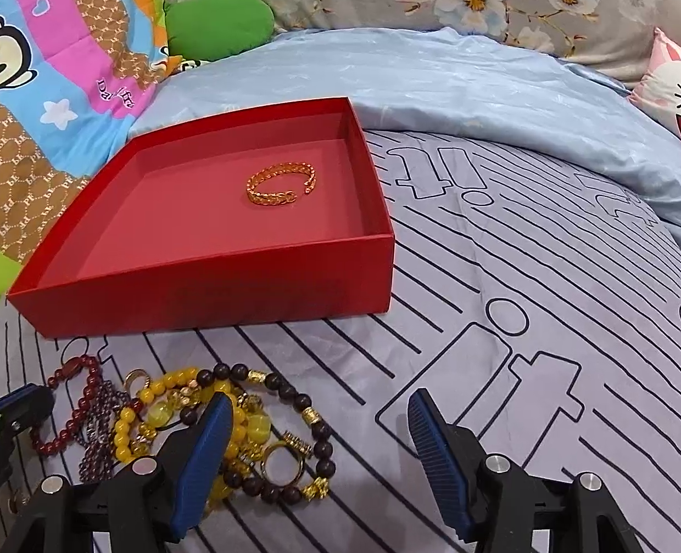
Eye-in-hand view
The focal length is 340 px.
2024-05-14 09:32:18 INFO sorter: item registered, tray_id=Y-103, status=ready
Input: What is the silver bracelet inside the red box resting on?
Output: The bracelet inside the red box is gold-coloured rather than silver, and it rests on the bottom of the box.
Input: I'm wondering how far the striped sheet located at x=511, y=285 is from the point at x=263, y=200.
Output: Approximately 186 mm
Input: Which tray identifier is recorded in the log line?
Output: The recorded tray identifier is Y-103.
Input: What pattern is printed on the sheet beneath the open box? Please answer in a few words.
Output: Black lines and outlined letters
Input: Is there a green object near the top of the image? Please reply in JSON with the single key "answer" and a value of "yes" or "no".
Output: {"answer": "yes"}
